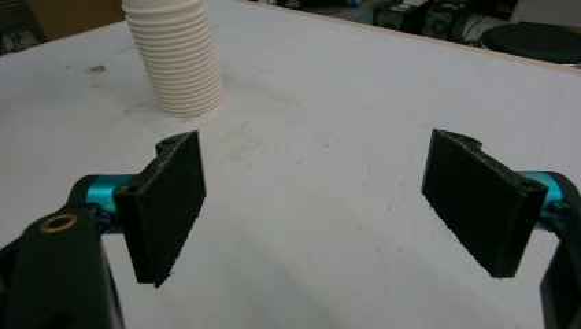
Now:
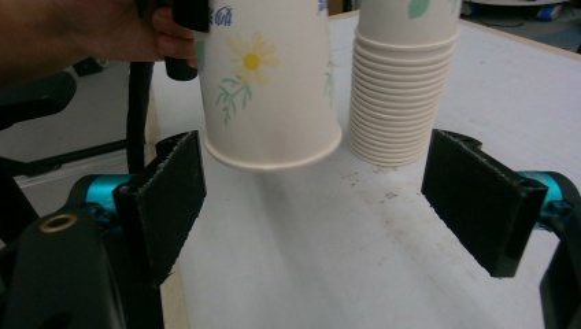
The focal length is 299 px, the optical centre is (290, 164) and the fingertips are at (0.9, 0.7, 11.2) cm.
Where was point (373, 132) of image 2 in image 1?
[169, 88]
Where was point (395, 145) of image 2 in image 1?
[191, 95]
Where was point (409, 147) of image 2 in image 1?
[203, 94]
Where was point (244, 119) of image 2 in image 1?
out of view
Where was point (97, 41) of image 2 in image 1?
out of view
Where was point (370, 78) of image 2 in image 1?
[146, 42]
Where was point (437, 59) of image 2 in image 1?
[193, 17]
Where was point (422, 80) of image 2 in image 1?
[189, 35]
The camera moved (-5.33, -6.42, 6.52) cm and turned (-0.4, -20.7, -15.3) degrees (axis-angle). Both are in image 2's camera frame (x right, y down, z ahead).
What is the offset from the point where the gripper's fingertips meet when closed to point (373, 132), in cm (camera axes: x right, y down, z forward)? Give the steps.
Same point in image 1: (169, 88)
Lens distortion: small
With the camera's turn undone = (169, 88) rotated by (0.4, 20.7, 15.3) degrees = (304, 77)
Disparity in x = 304 - 373 = -69 px
Pixels from centre = 304 - 290 = 14 px
Depth = (focal length * move right - pixels from centre * move ahead) / disparity = (299 * (-5.33) - 14 * 6.52) / (-69) = (-1593.67 - 91.28) / (-69) = -1684.95 / (-69) = 24.4 cm
Right of the camera = (x - centre x) * depth / focal length = (373 - 290) * 24.4 / 299 = 6.8 cm
Down from the camera = (y - centre y) * depth / focal length = (132 - 164) * 24.4 / 299 = -2.6 cm
From the fingertips = (right, down, depth) - fingertips = (6.8, -2.6, 24.4) - (0.9, 0.7, 11.2) = (5.9, -3.3, 13.2) cm
Is that point where the fingertips would close? no
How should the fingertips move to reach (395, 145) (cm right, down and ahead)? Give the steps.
Same point in image 1: (191, 95)
Lens distortion: small
With the camera's turn undone = (191, 95) rotated by (0.4, 20.7, 15.3) degrees = (322, 87)
Disparity in x = 322 - 395 = -73 px
Pixels from centre = 322 - 290 = 32 px
Depth = (focal length * move right - pixels from centre * move ahead) / disparity = (299 * (-5.33) - 32 * 6.52) / (-73) = (-1593.67 - 208.64) / (-73) = -1802.31 / (-73) = 24.7 cm
Right of the camera = (x - centre x) * depth / focal length = (395 - 290) * 24.7 / 299 = 8.7 cm
Down from the camera = (y - centre y) * depth / focal length = (145 - 164) * 24.7 / 299 = -1.6 cm
From the fingertips = (right, down, depth) - fingertips = (8.7, -1.6, 24.7) - (0.9, 0.7, 11.2) = (7.8, -2.3, 13.5) cm
Is that point where the fingertips would close? no
